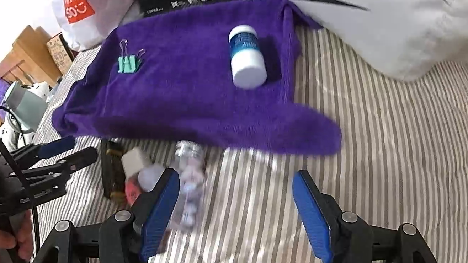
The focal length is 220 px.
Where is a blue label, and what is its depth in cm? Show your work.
Location: (242, 41)
Edges: (229, 46), (257, 39)
Size in pixels = √((257 - 229)² + (46 - 39)²) = 29 px
True size ≈ 3.3 cm
Depth = focal length · true size / size in pixels = 220 · 3.3 / 29 = 25.0 cm
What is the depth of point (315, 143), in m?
0.181
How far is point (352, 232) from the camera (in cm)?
6.3
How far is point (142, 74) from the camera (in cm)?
30.4
